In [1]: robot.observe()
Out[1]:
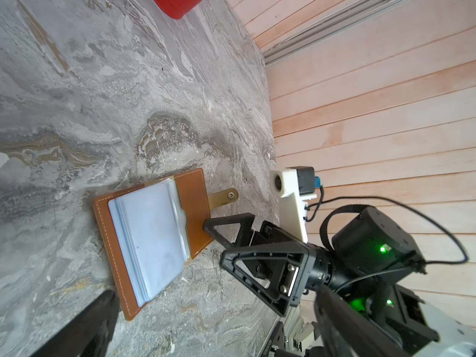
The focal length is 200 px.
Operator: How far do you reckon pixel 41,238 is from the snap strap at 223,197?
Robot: 21.5 centimetres
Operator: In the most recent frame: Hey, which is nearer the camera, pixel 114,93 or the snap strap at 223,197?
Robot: Pixel 114,93
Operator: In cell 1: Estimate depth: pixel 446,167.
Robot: 57.0 centimetres
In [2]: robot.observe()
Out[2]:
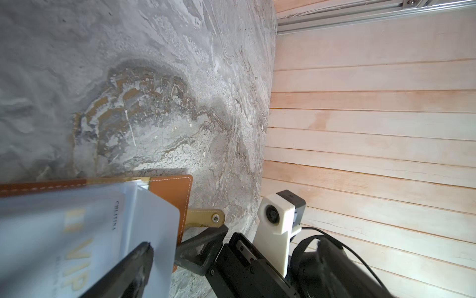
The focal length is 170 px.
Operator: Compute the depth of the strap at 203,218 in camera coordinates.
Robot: 20.4 centimetres
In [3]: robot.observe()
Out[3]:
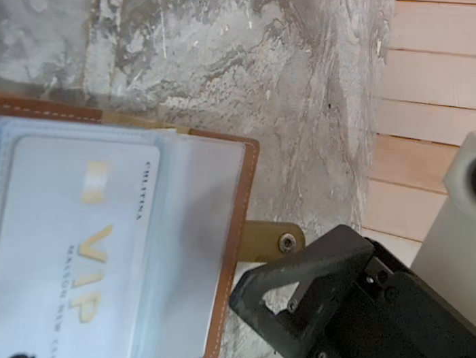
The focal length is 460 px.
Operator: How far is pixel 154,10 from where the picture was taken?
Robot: 15.8 centimetres
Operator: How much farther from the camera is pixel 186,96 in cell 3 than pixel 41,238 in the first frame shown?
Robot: 6.5 centimetres
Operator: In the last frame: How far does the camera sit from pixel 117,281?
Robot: 15.4 centimetres
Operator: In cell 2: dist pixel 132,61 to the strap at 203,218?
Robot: 16.4 centimetres
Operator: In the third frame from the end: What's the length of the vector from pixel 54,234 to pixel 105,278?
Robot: 5.4 centimetres
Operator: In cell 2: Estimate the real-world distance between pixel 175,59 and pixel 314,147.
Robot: 55.4 centimetres
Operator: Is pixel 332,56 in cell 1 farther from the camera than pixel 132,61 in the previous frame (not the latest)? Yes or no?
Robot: Yes
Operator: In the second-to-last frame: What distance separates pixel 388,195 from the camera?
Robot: 52.0 centimetres
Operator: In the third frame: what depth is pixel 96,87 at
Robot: 14.4 centimetres
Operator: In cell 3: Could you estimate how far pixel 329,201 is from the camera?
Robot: 43.0 centimetres
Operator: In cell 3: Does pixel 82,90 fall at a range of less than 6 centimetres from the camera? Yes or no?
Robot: No
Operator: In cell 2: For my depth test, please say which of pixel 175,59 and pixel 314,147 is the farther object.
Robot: Pixel 314,147
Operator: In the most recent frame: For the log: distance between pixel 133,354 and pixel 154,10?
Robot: 11.4 centimetres
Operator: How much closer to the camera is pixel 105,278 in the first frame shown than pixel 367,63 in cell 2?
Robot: 35.7 centimetres
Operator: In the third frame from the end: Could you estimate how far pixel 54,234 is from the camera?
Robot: 13.0 centimetres
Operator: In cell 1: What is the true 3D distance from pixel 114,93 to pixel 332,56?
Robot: 68.9 centimetres
